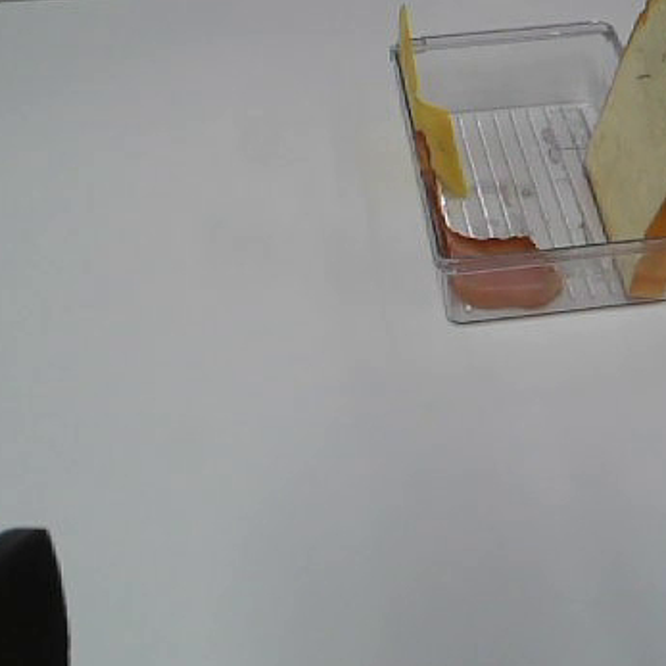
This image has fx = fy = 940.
Input: For the bread slice @ (653, 160), what's the left/right correction for the gripper? Tell me briefly.
Output: 10.6 centimetres to the right or so.
Input: Checking: how far is the bread slice @ (653, 160) from my camera right now? Tell me briefly.
Output: Depth: 45.7 centimetres.
